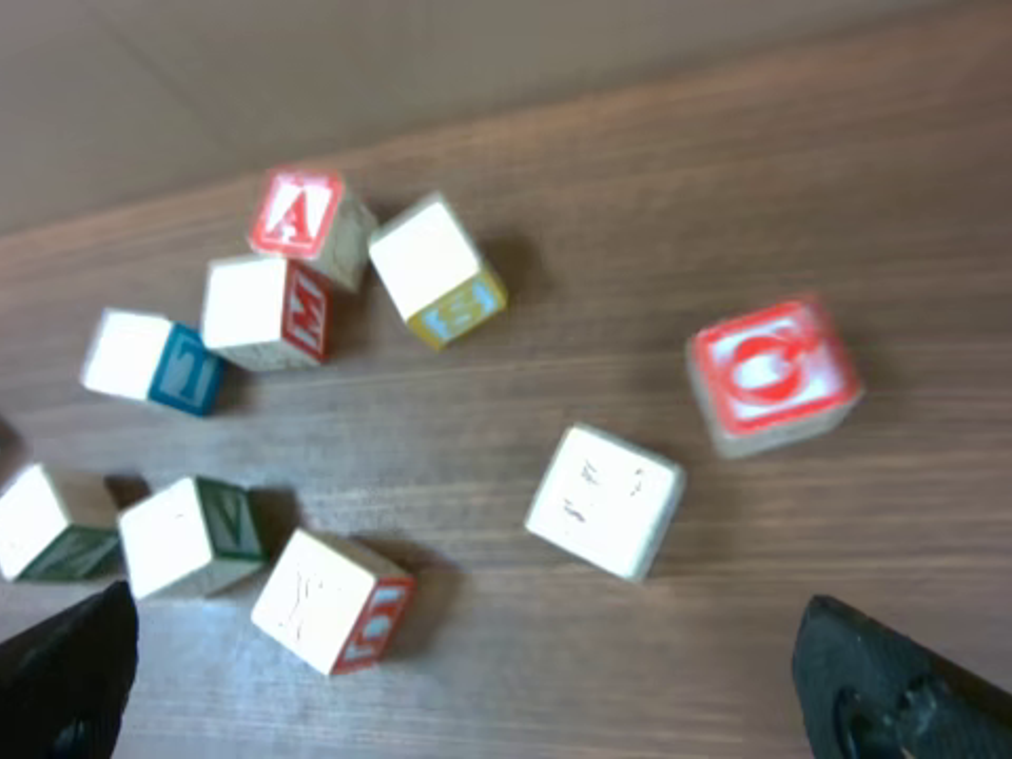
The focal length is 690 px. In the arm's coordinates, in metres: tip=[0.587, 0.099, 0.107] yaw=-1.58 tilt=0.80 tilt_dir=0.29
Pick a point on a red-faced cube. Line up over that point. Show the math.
Red-faced cube: pixel (770, 367)
Spot straight below the gripper: (580, 620)
Gap right in the image ≈ 0.055 m
Gap up in the image ≈ 0.061 m
Image right, in the arm's axes = (cos(yaw), sin(yaw)) = (cos(-1.58), sin(-1.58)) = (-0.009, -1.000)
Image up, in the arm's axes = (-sin(yaw), cos(yaw)) = (1.000, -0.009)
Move = gap right · image right + gap up · image up = 0.055 · (-0.009, -1.000) + 0.061 · (1.000, -0.009) = (0.061, -0.056) m
Target = tip + move = (0.587, 0.099) + (0.061, -0.056) = (0.648, 0.043) m
Distance to move = √(0.061² + (-0.056)²) = 0.083 m
Lined up before the move (within 0.02 m)? 0.083 ≥ 0.02, so no
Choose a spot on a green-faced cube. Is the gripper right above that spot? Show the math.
Green-faced cube: pixel (47, 523)
Spot straight below the gripper: (580, 620)
Gap right in the image ≈ -0.174 m
Gap up in the image ≈ 0.029 m
Image right, in the arm's axes = (cos(yaw), sin(yaw)) = (cos(-1.58), sin(-1.58)) = (-0.009, -1.000)
Image up, in the arm's axes = (-sin(yaw), cos(yaw)) = (1.000, -0.009)
Move = gap right · image right + gap up · image up = -0.174 · (-0.009, -1.000) + 0.029 · (1.000, -0.009) = (0.031, 0.174) m
Target = tip + move = (0.587, 0.099) + (0.031, 0.174) = (0.618, 0.273) m
Distance to move = √(0.031² + 0.174²) = 0.177 m
Lined up (within 0.02 m)? 0.177 ≥ 0.02, so no
